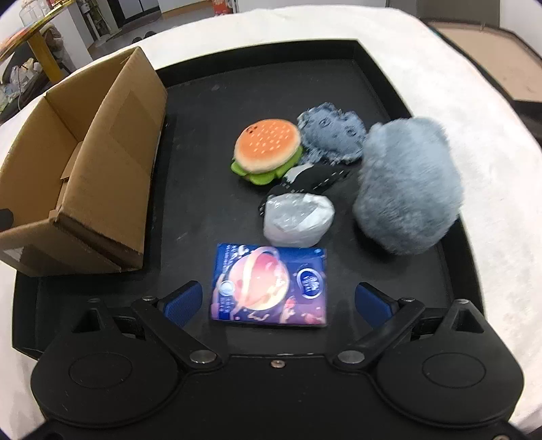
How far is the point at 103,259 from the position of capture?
0.14m

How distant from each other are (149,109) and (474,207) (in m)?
0.30

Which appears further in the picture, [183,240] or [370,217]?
[183,240]

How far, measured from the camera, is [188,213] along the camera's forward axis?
0.633 ft

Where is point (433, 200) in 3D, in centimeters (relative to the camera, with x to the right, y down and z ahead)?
(8.3, -1.2, 11.4)

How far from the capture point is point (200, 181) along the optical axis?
20.6cm

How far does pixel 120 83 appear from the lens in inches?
5.65

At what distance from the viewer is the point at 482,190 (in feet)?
0.59

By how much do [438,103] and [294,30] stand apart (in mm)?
277

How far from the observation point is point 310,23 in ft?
1.19

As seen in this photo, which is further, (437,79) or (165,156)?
(437,79)

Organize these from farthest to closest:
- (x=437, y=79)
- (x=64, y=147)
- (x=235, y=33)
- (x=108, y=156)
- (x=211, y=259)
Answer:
(x=235, y=33) → (x=437, y=79) → (x=64, y=147) → (x=211, y=259) → (x=108, y=156)

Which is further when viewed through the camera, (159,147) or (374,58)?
(374,58)

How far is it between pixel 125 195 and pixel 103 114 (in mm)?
59

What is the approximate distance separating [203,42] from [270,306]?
1.488ft

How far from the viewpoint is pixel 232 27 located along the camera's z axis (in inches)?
15.06

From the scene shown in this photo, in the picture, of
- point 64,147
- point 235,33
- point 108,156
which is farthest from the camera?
point 235,33

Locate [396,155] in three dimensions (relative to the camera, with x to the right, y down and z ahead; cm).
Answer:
(6.4, -3.6, 12.1)

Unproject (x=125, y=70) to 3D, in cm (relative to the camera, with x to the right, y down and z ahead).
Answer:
(-12.0, -12.3, 14.9)

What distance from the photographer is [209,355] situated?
6.1 cm

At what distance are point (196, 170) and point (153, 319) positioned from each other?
0.520 feet

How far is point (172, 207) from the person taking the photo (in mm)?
197

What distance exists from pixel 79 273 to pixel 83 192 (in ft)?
0.35
